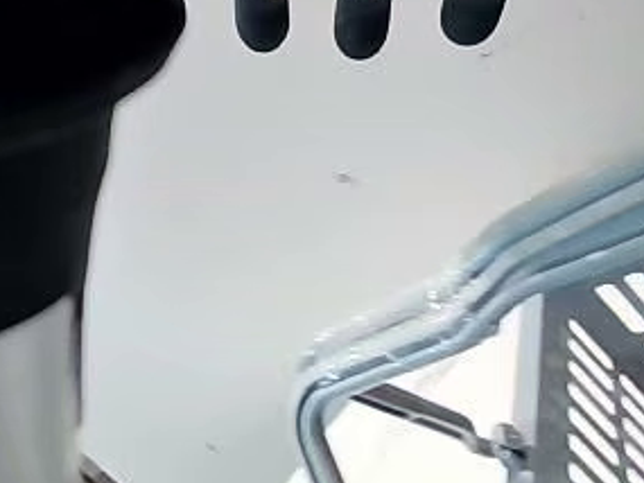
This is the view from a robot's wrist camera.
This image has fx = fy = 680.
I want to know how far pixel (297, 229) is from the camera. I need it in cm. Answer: About 76.7 centimeters.
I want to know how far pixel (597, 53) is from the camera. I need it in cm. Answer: About 64.2 centimeters.
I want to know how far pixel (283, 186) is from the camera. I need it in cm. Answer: About 73.9 centimeters.
